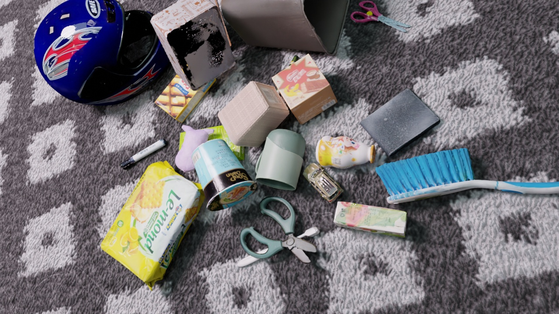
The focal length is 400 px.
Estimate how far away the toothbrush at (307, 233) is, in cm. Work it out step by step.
Edges: (236, 265), (318, 228)
Real span across the line of sight: about 17.5 cm
Span in the image = sqrt((318 - 236)^2 + (265 - 228)^2) = 90 px
Depth = focal length * real span / span in the image = 400 * 17.5 / 90 = 77.8 cm
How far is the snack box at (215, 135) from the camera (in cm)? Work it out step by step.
Edges: (179, 135), (244, 147)
Real span across the line of sight: about 14.8 cm
Span in the image = sqrt((244 - 179)^2 + (147 - 135)^2) = 66 px
Depth = focal length * real span / span in the image = 400 * 14.8 / 66 = 89.7 cm
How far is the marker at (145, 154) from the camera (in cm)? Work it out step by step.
Edges: (121, 167), (166, 140)
Real span across the line of sight: about 12.6 cm
Span in the image = sqrt((166 - 121)^2 + (167 - 140)^2) = 52 px
Depth = focal length * real span / span in the image = 400 * 12.6 / 52 = 96.9 cm
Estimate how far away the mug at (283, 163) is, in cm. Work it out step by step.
Edges: (289, 130), (272, 187)
Real span across the line of sight: about 12.1 cm
Span in the image = sqrt((289 - 272)^2 + (187 - 130)^2) = 59 px
Depth = focal length * real span / span in the image = 400 * 12.1 / 59 = 82.0 cm
